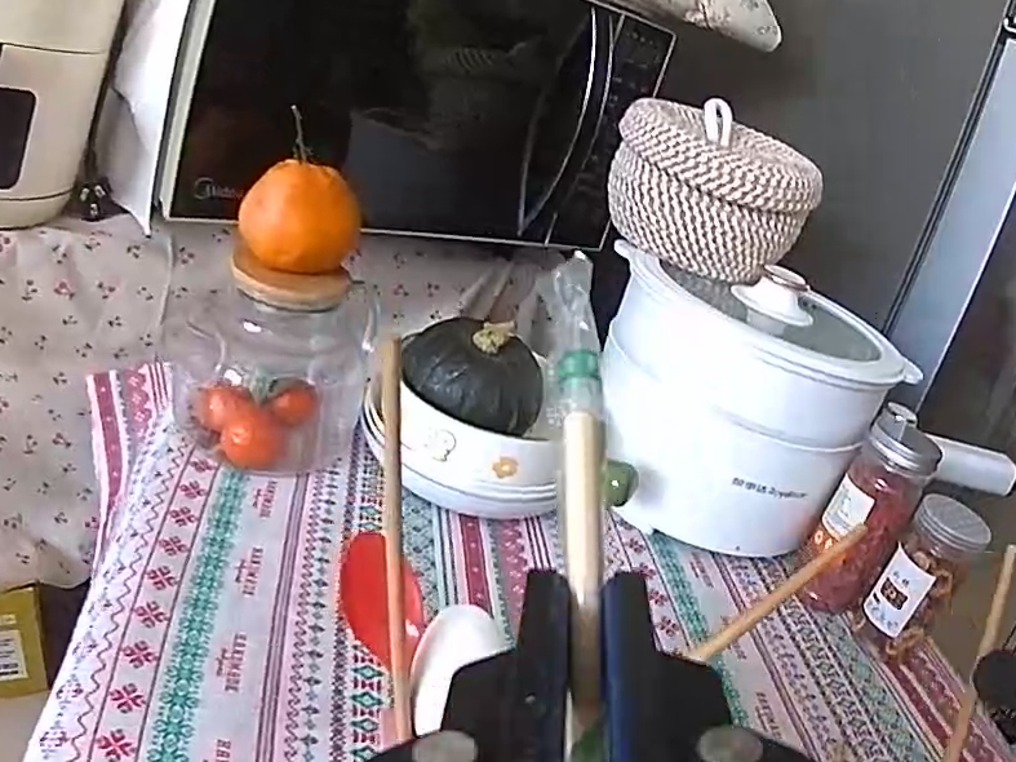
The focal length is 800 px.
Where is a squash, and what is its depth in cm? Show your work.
Position in the image: (464, 366)
Opposite edges: (462, 421), (485, 322)
Size in the image = sqrt((485 - 462)**2 + (421 - 322)**2) = 102 px
True size ~ 7.0 cm
Distance from the camera = focal length * true size / size in the image = 800 * 7.0 / 102 = 54.9 cm
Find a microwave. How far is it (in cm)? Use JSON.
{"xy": [464, 74], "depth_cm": 60.6}
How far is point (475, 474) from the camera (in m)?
0.499
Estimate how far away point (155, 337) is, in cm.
57.3
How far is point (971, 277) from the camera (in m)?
0.700
